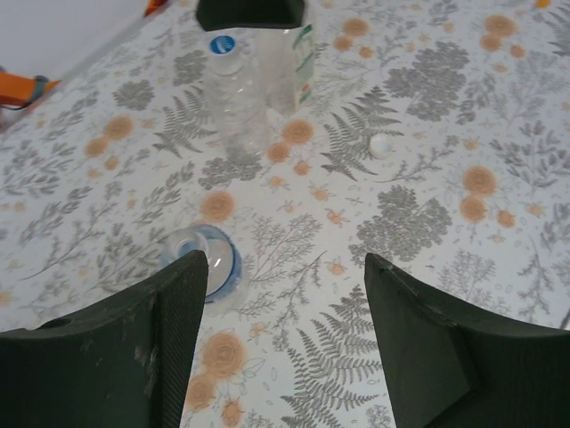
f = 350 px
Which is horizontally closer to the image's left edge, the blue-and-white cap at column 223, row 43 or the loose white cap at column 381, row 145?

the blue-and-white cap

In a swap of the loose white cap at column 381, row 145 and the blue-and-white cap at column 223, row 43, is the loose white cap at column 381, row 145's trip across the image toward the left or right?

left

